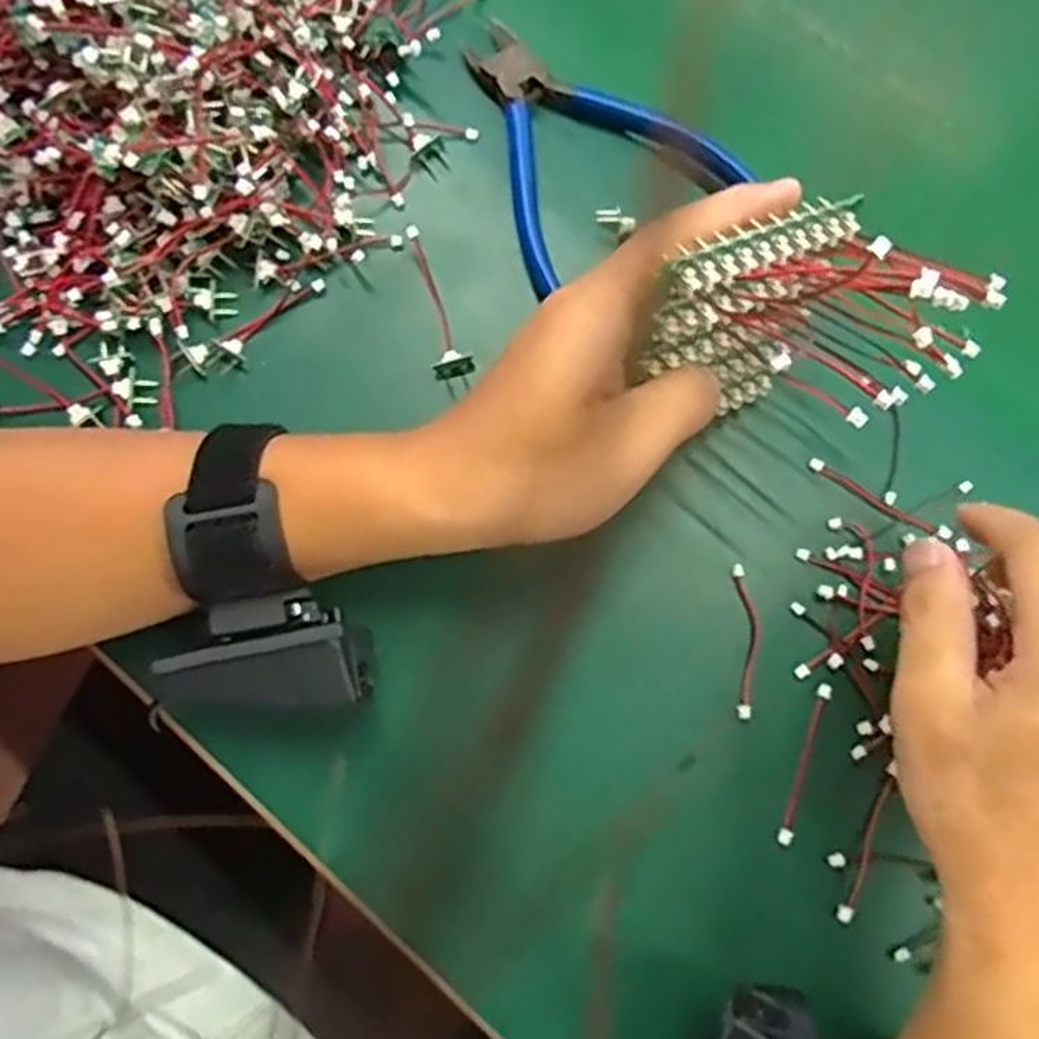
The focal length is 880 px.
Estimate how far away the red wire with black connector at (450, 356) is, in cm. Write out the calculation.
Edge pixels: (411, 224), (455, 379)
Actual span ≈ 6.3 cm
Span in the image = √((455 − 411)² + (379 − 224)²) = 161 px
Distance = focal length × actual span ÷ span in the image = 880 × 6.3 ÷ 161 = 34.4 cm
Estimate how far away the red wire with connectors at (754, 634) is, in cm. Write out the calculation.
Edge pixels: (742, 564), (747, 722)
Actual span ≈ 5.8 cm
Span in the image = √((747 − 742)² + (722 − 564)²) = 158 px
Distance = focal length × actual span ÷ span in the image = 880 × 5.8 ÷ 158 = 32.3 cm
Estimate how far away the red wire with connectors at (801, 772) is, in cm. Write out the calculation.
Edge pixels: (825, 683), (782, 847)
Actual span ≈ 6.1 cm
Span in the image = √((825 − 782)² + (847 − 683)²) = 170 px
Distance = focal length × actual span ÷ span in the image = 880 × 6.1 ÷ 170 = 31.6 cm
